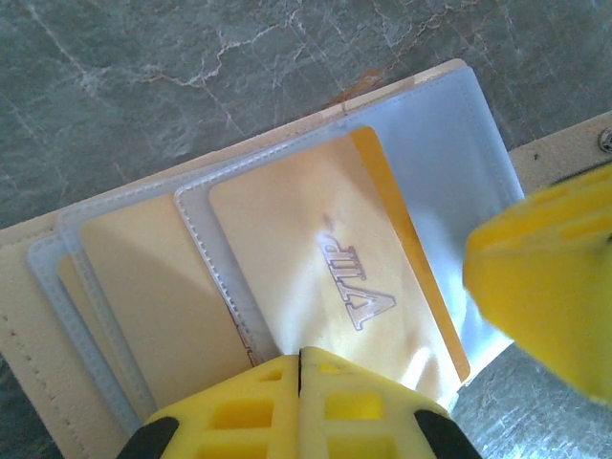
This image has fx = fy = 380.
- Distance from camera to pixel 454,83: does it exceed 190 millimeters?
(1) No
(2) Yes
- (1) No
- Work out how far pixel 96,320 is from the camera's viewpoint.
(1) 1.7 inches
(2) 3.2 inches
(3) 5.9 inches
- (2) 3.2 inches
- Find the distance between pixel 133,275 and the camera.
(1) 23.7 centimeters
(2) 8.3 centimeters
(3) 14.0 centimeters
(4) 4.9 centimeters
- (2) 8.3 centimeters
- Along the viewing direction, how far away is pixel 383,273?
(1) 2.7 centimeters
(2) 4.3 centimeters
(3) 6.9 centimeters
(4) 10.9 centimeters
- (4) 10.9 centimeters
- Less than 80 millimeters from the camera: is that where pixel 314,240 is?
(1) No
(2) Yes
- (1) No
